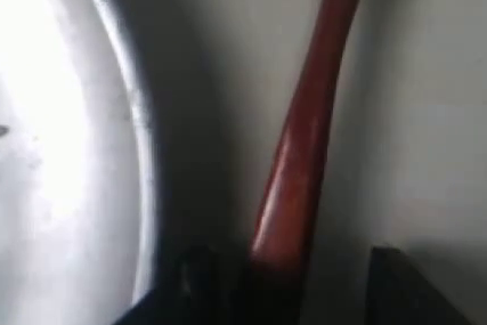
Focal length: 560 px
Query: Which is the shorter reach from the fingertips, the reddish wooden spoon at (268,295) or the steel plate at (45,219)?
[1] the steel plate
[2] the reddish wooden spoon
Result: [2] the reddish wooden spoon
